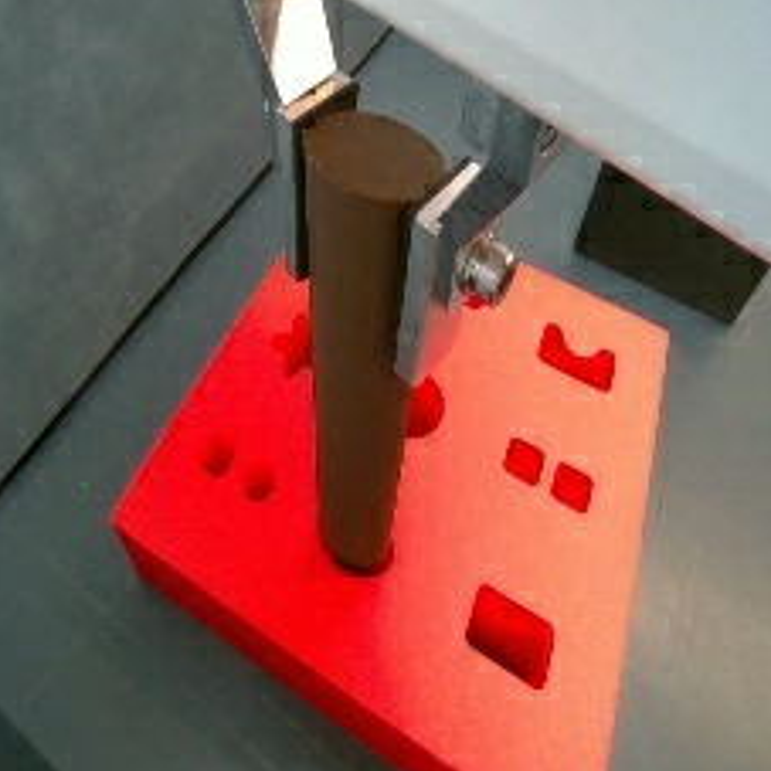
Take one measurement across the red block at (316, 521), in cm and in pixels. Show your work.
Real size ≈ 24.1 cm
Opposite edges: (126, 493), (634, 568)
Apparent size = √((634 − 126)² + (568 − 493)²) = 514 px
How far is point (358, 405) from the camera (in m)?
0.163
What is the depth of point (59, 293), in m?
0.336
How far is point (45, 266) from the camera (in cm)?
33.2
